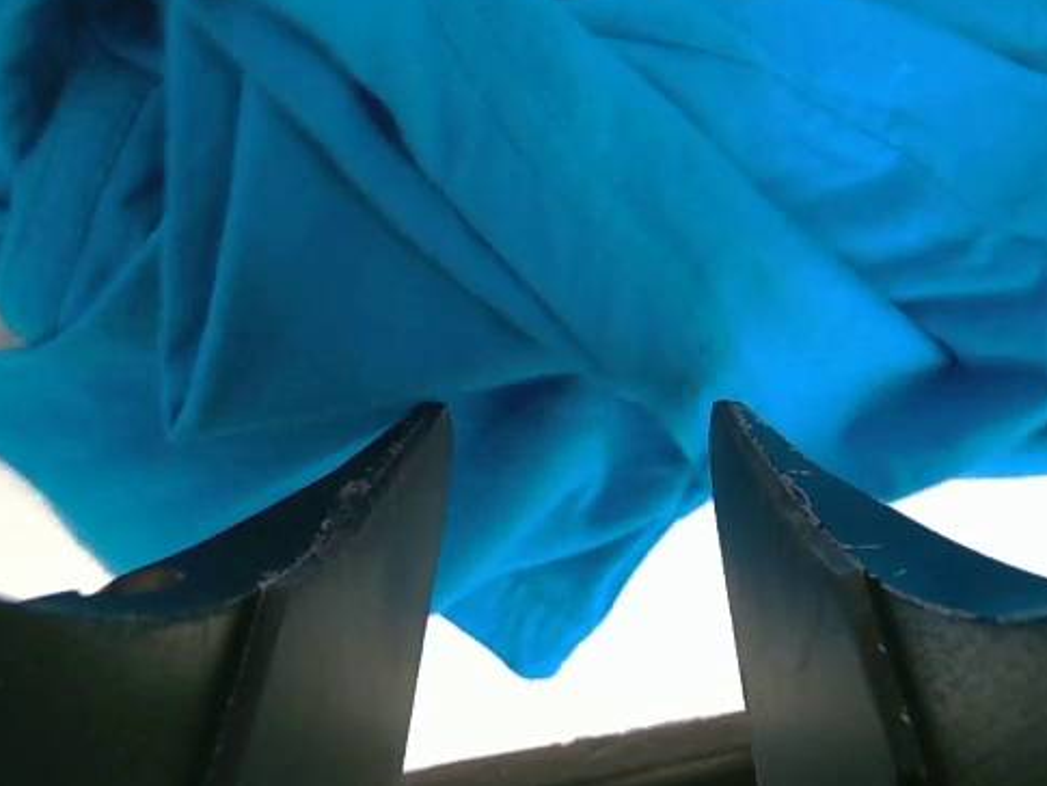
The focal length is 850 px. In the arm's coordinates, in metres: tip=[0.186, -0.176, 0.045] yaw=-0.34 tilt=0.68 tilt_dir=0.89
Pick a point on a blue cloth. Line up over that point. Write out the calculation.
Blue cloth: pixel (605, 184)
Spot straight below the gripper: (555, 394)
Error right in the picture ≈ 0.002 m
Error up in the picture ≈ 0.042 m
Picture right, in the arm's axes = (cos(yaw), sin(yaw)) = (cos(-0.34), sin(-0.34)) = (0.943, -0.333)
Picture up, in the arm's axes = (-sin(yaw), cos(yaw)) = (0.333, 0.943)
Move = error right × picture right + error up × picture up = 0.002 × (0.943, -0.333) + 0.042 × (0.333, 0.943) = (0.016, 0.039) m
Goal = tip + move = (0.186, -0.176) + (0.016, 0.039) = (0.202, -0.137) m
Length of the move = √(0.016² + 0.039²) = 0.042 m
Already lined up (within 0.02 m)? 0.042 ≥ 0.02, so no
